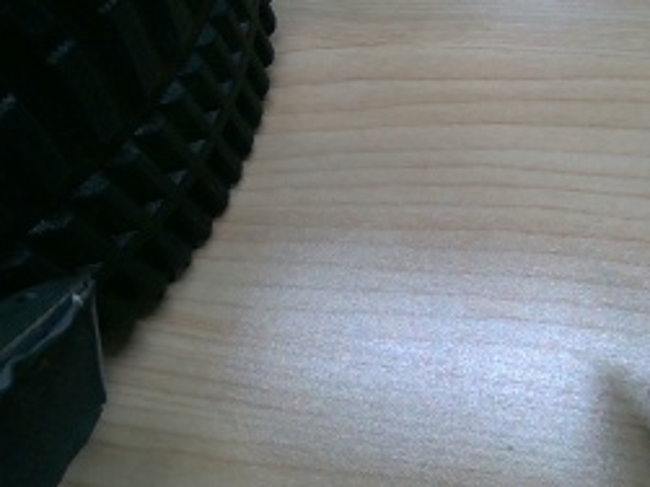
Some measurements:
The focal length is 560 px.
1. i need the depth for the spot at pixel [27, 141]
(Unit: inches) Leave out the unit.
3.5
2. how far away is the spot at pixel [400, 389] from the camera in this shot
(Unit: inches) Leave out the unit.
4.4
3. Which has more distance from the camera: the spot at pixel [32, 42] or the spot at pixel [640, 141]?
spot at pixel [640, 141]
